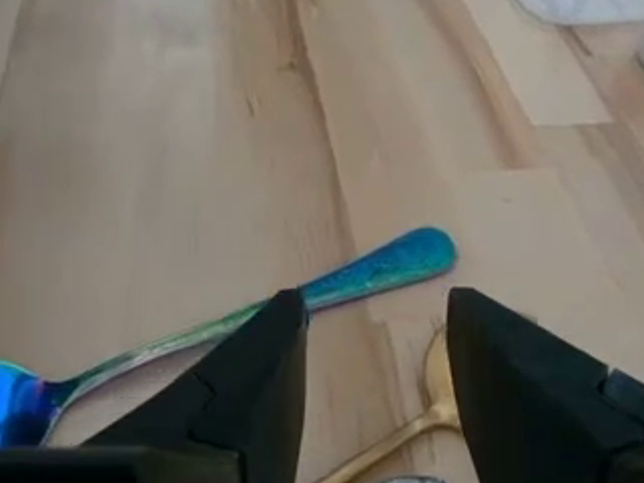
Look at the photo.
<question>Tell me how much farther the gripper must advance to line up with the gold handle at (380, 445).
A. 58 mm
B. 127 mm</question>
<answer>A. 58 mm</answer>
<question>Based on the wrist camera, what up or down move of the end effector aligns it with the gold handle at (380, 445)?
A. down 79 mm
B. up 79 mm</question>
<answer>A. down 79 mm</answer>
<question>How far are the fingers' ends from the teal handle at (350, 277)?
A. 78 mm
B. 118 mm</question>
<answer>B. 118 mm</answer>
